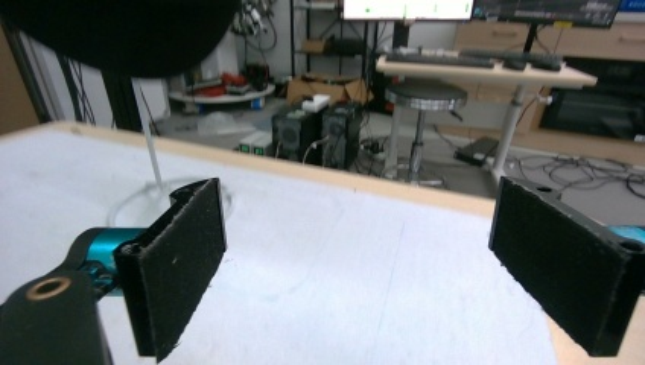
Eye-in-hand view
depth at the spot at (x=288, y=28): 124.9 in.
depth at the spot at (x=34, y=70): 64.2 in.
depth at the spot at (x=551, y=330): 9.3 in.
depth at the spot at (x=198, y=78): 115.3 in.
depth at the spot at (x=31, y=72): 64.3 in.
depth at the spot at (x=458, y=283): 10.6 in.
